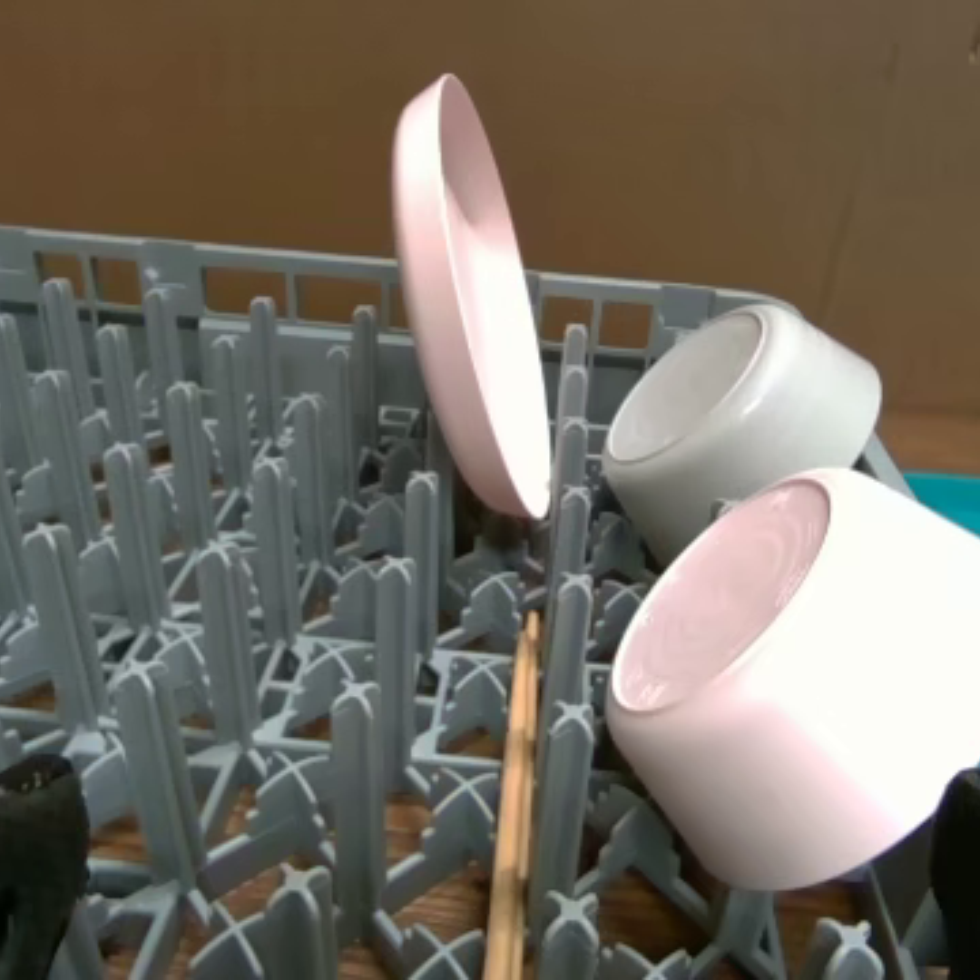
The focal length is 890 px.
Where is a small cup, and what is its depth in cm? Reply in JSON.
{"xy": [749, 409], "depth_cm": 32.0}
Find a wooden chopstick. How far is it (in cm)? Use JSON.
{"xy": [521, 703], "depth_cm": 30.4}
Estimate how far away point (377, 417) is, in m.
0.466
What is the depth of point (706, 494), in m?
0.328
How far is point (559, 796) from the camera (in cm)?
21.9
